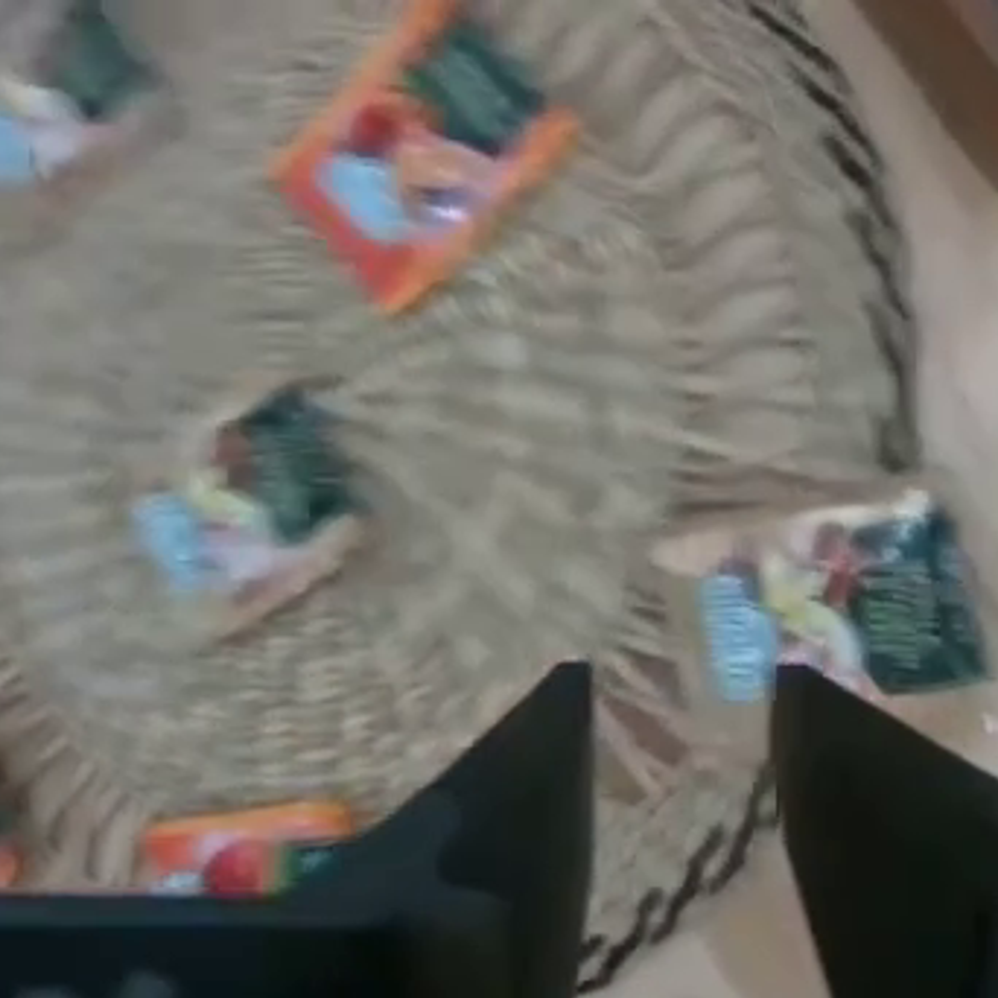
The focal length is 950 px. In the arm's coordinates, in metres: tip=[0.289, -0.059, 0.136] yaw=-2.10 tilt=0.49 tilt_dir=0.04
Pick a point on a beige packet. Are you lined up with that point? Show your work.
Beige packet: at (841, 596)
Spot straight below the gripper: (785, 631)
Offset right in the image ≈ 0.013 m
Offset up in the image ≈ 0.009 m
Image right, in the arm's axes = (cos(yaw), sin(yaw)) = (cos(-2.10), sin(-2.10)) = (-0.505, -0.863)
Image up, in the arm's axes = (-sin(yaw), cos(yaw)) = (0.863, -0.505)
Move = offset right × image right + offset up × image up = 0.013 × (-0.505, -0.863) + 0.009 × (0.863, -0.505) = (0.001, -0.016) m
New position = tip + move = (0.289, -0.059) + (0.001, -0.016) = (0.290, -0.075) m
Distance to move = √(0.001² + (-0.016)²) = 0.016 m
Lined up (within 0.02 m)? 0.016 < 0.02, so yes
